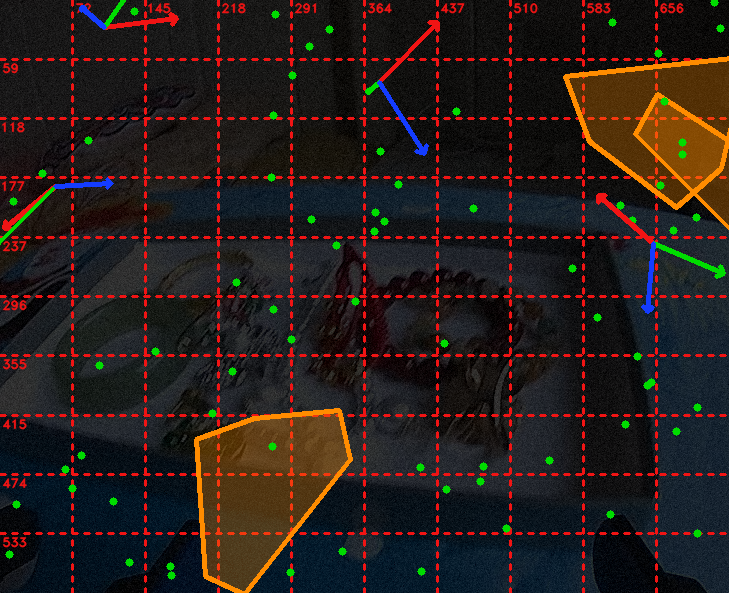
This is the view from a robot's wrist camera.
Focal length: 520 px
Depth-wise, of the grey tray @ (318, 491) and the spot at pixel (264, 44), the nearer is the grey tray @ (318, 491).
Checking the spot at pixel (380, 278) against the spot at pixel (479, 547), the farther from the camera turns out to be the spot at pixel (380, 278).
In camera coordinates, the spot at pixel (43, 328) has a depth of 25.3 cm.
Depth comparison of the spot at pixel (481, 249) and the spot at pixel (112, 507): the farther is the spot at pixel (481, 249).
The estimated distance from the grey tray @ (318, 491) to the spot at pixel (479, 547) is 5.5 cm.
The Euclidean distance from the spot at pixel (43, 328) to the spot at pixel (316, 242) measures 16.6 cm.
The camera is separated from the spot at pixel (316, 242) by 30.6 cm.
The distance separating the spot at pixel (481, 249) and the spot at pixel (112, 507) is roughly 22.2 cm.
